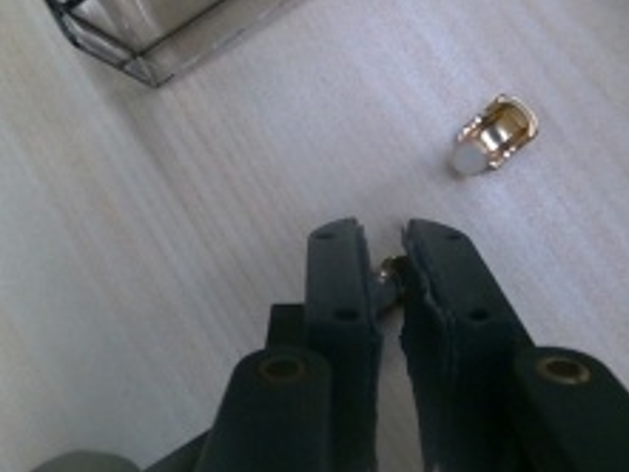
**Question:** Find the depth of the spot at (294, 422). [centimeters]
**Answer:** 6.1 centimeters or so.

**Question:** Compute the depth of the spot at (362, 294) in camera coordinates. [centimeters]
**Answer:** About 7.9 centimeters.

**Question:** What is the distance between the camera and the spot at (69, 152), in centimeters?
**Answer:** 11.7 centimeters from the camera.

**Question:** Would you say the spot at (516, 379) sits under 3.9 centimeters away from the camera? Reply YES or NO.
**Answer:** NO

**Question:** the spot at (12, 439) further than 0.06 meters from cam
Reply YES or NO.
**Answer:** YES

